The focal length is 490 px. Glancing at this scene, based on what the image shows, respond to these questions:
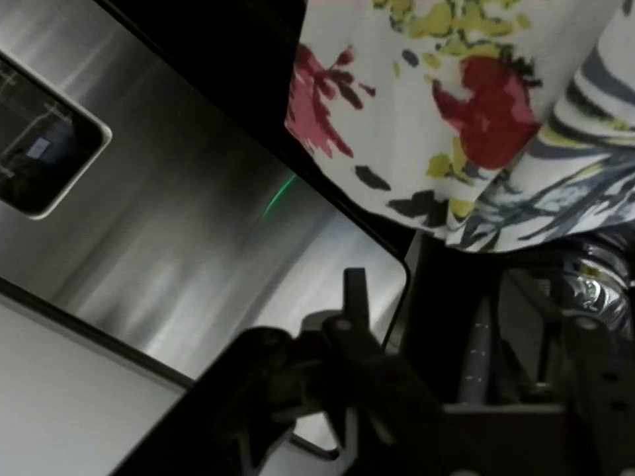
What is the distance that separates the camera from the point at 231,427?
9.1 cm

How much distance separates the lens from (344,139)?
23.2 centimetres

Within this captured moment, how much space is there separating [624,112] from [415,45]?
0.245 feet

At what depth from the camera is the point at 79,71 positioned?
28.4cm

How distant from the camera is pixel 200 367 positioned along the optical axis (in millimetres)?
303

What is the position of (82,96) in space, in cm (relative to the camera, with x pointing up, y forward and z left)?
(8.0, 28.4, 13.3)

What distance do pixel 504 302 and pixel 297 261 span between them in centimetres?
20.0

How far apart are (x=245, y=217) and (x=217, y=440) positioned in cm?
24.8

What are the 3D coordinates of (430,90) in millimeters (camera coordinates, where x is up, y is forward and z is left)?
(57, 187, -44)

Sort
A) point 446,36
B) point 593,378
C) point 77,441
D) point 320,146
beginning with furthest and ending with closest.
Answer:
point 77,441 > point 320,146 > point 446,36 > point 593,378

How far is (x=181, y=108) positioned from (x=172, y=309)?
0.126 meters

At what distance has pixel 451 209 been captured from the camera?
22.1 centimetres

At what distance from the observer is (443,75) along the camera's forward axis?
18.1cm

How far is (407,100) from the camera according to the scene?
19.4 cm

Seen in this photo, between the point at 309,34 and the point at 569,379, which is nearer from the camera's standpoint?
the point at 569,379

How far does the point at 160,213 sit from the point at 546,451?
0.261 metres

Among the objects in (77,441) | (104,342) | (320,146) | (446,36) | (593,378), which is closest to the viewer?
(593,378)

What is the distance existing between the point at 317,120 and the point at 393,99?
0.049 m

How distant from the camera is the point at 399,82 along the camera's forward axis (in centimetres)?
19.1

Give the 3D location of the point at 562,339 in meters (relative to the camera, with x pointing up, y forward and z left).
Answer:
(-0.025, 0.115, -0.060)

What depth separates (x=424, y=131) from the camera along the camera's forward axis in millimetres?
202

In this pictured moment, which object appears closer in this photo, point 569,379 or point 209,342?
point 569,379

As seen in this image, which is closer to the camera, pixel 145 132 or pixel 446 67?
pixel 446 67
